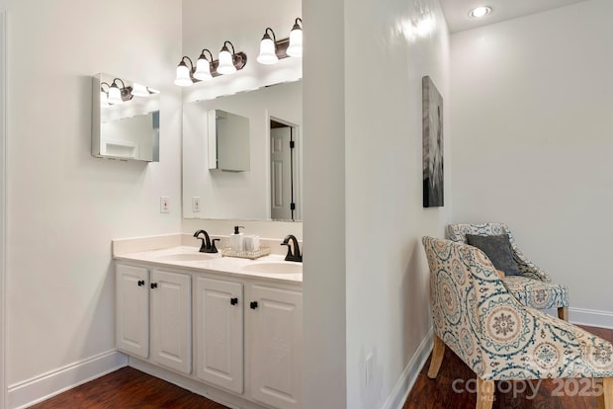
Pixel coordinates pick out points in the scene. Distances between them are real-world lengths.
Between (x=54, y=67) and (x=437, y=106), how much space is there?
258cm

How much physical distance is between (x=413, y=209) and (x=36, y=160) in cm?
220

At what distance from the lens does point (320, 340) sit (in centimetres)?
123

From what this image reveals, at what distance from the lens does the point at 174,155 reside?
2731 millimetres

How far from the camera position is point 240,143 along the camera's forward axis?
2.45 meters

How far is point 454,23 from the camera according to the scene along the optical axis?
3.17m

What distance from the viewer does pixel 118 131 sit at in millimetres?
2264

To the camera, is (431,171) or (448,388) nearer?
(448,388)

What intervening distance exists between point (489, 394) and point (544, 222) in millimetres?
2125

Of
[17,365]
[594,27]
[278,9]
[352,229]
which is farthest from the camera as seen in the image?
[594,27]

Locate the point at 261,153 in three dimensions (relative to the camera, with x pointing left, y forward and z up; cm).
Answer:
(31, 230, 35)

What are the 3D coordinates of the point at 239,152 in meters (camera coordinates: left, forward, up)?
(0.49, 2.46, 0.38)

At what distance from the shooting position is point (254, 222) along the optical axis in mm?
2387

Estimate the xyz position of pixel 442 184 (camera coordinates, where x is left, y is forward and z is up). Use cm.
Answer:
(-113, 278, 17)

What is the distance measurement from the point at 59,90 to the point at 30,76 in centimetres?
15

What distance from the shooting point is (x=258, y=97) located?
2.36 m

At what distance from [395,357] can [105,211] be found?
2002mm

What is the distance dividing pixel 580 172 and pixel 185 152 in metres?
3.33

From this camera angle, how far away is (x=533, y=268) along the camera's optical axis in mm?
2623

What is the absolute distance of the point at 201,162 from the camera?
8.86 feet

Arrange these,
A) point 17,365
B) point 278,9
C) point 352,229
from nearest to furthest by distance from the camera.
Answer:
point 352,229 → point 17,365 → point 278,9

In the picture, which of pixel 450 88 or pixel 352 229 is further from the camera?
pixel 450 88

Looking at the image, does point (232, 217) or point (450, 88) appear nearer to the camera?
point (232, 217)
